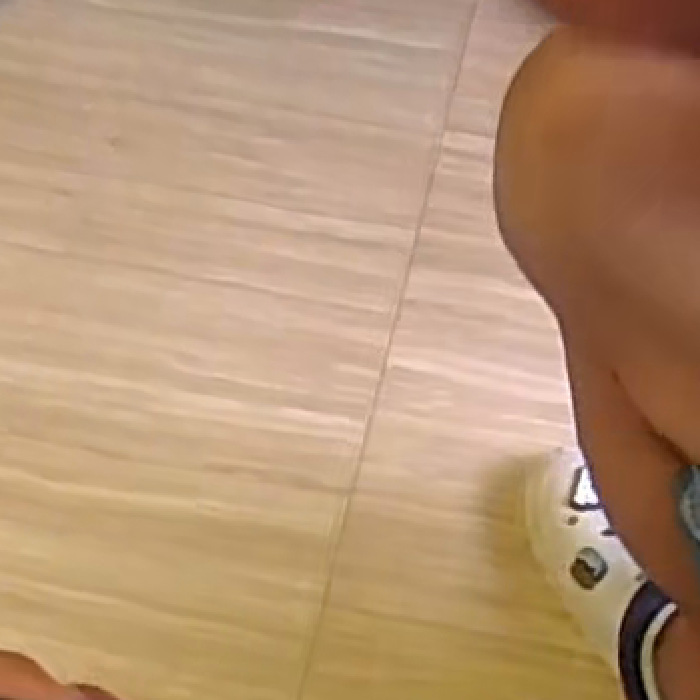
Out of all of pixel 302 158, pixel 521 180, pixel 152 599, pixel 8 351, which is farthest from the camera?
pixel 302 158

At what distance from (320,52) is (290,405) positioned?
1.056 feet

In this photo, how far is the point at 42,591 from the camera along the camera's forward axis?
776 millimetres

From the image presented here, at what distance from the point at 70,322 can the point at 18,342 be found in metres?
0.038

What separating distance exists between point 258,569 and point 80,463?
0.141 m

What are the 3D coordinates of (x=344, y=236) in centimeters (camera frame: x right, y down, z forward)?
(-0.4, -8.5, 92.0)

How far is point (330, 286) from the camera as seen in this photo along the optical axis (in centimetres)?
89.6

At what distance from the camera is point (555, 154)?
1.171 ft

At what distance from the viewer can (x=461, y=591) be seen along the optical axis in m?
0.774

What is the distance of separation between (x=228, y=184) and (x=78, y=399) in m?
0.205

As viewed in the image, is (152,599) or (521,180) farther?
(152,599)

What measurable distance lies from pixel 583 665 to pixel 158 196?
1.504 feet

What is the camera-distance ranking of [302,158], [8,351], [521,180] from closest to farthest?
[521,180] < [8,351] < [302,158]

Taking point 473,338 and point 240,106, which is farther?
point 240,106

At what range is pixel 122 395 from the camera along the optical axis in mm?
851

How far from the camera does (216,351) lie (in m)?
0.865

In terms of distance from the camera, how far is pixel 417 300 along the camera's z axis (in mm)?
891

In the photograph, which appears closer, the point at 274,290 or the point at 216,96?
the point at 274,290

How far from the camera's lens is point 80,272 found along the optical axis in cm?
90.9

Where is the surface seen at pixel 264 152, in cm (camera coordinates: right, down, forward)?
(-6.7, -15.4, 96.4)

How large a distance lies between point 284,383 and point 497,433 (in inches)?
5.92

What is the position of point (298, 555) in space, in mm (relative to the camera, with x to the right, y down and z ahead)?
(-33, 131, 793)

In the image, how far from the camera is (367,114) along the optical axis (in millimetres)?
976
